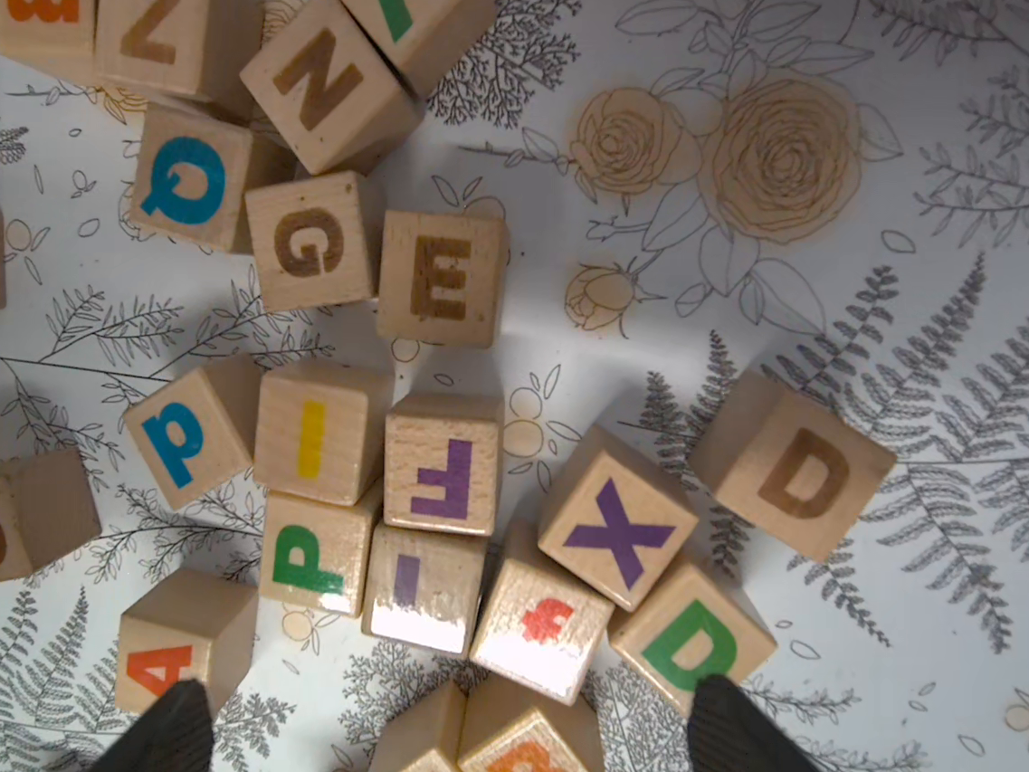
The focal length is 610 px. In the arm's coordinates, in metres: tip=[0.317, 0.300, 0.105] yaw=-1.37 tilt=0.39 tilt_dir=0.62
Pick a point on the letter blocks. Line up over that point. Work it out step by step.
Letter blocks: at (316, 429)
Where the gripper would land: (485, 548)
Gap right in the image ≈ -0.044 m
Gap up in the image ≈ 0.027 m
Image right, in the arm's axes = (cos(yaw), sin(yaw)) = (cos(-1.37), sin(-1.37)) = (0.199, -0.980)
Image up, in the arm's axes = (-sin(yaw), cos(yaw)) = (0.980, 0.199)
Move = gap right × image right + gap up × image up = -0.044 × (0.199, -0.980) + 0.027 × (0.980, 0.199) = (0.018, 0.048) m
Target = tip + move = (0.317, 0.300) + (0.018, 0.048) = (0.335, 0.348) m
Distance to move = √(0.018² + 0.048²) = 0.051 m
Lined up already (within 0.02 m)? 0.051 ≥ 0.02, so no
